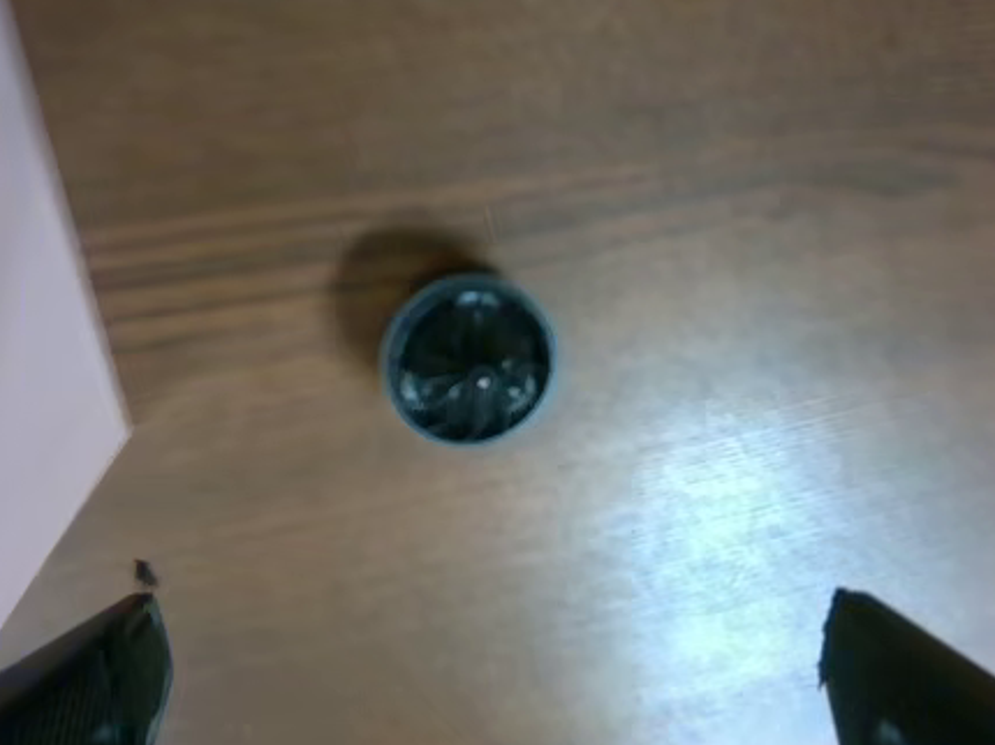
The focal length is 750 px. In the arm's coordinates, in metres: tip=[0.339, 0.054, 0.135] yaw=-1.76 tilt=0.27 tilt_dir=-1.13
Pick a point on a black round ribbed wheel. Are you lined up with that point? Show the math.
Black round ribbed wheel: at (470, 341)
Going straight down, the gripper lands at: (384, 367)
Error right in the image: about 0.024 m
Error up in the image: about 0.007 m
Image right, in the arm's axes = (cos(yaw), sin(yaw)) = (cos(-1.76), sin(-1.76)) = (-0.188, -0.982)
Image up, in the arm's axes = (-sin(yaw), cos(yaw)) = (0.982, -0.188)
Move = error right * image right + error up * image up = 0.024 * (-0.188, -0.982) + 0.007 * (0.982, -0.188) = (0.002, -0.025) m
Target = tip + move = (0.339, 0.054) + (0.002, -0.025) = (0.341, 0.029) m
Length of the move = sqrt(0.002^2 + (-0.025)^2) = 0.025 m
Lined up (within 0.02 m)? 0.025 >= 0.02, so no
